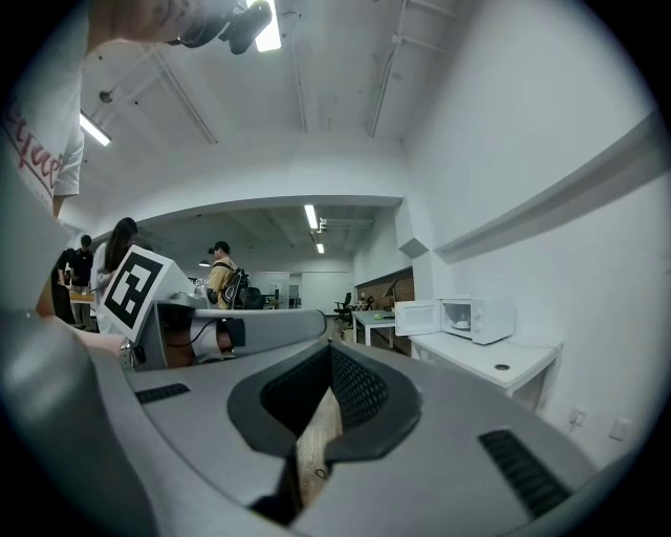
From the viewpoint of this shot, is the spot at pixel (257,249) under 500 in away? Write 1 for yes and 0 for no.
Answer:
1
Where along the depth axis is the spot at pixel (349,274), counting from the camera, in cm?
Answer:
603.2
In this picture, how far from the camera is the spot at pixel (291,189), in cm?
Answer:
167.7
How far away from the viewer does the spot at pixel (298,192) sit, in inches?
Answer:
65.7
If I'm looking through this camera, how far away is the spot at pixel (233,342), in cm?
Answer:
9.2
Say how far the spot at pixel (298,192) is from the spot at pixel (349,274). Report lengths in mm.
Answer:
4638
